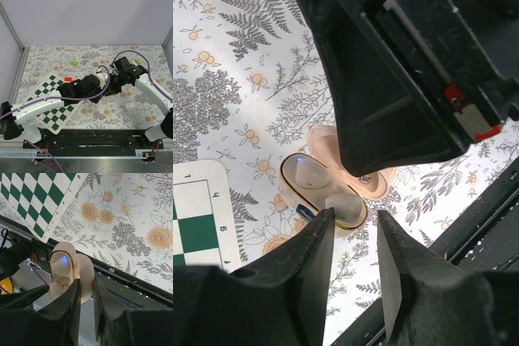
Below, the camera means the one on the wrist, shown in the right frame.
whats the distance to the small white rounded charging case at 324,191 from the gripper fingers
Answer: 0.022 m
